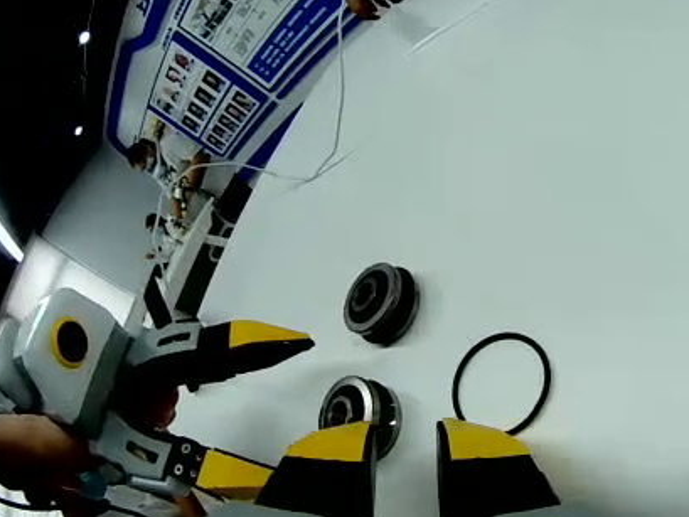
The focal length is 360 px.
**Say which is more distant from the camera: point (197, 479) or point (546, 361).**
point (197, 479)

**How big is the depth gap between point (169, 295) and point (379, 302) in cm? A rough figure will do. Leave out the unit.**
172

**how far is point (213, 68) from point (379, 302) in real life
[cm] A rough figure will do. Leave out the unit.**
311

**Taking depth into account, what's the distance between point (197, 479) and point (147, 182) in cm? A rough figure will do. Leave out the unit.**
440

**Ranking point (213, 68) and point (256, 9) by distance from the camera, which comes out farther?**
point (213, 68)

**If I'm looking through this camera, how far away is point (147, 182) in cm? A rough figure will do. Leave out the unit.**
374

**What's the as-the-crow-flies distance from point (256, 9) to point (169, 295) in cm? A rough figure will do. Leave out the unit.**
199

